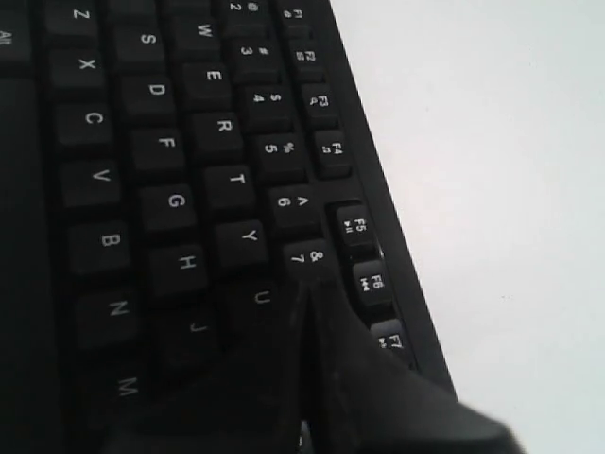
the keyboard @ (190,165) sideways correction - 0.04m to the left
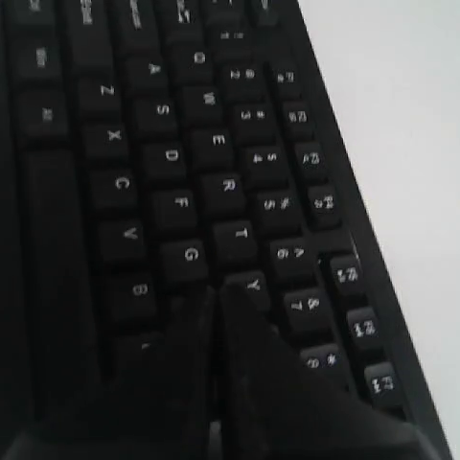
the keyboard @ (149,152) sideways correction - 0.02m to the left
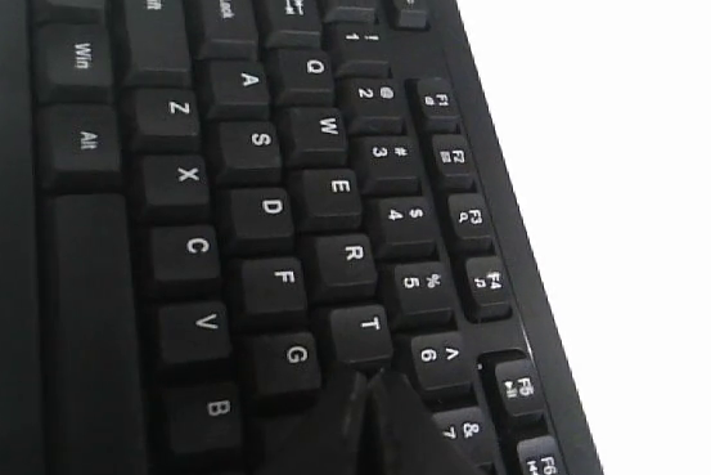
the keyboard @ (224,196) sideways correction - 0.03m to the left
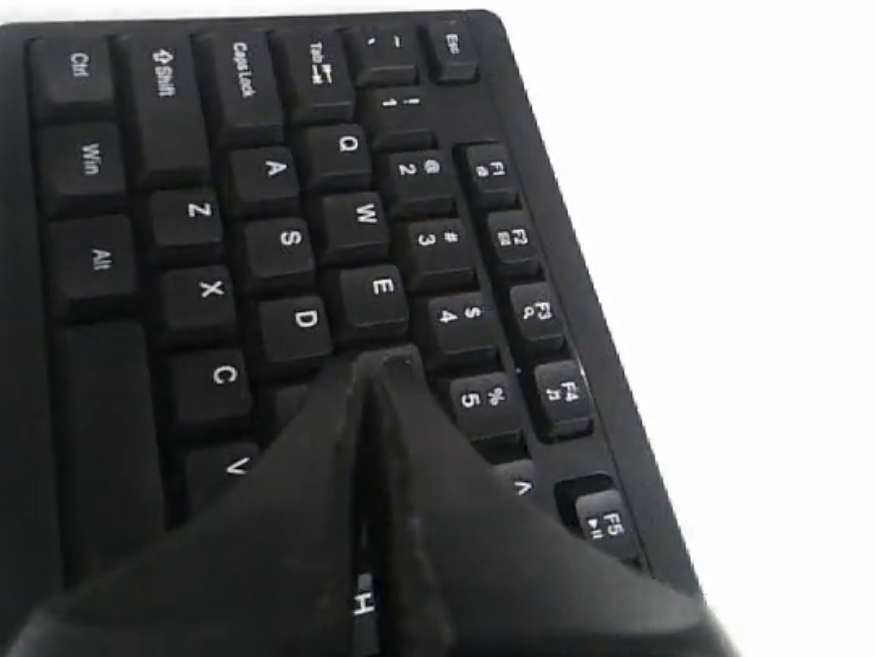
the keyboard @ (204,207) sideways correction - 0.03m to the left
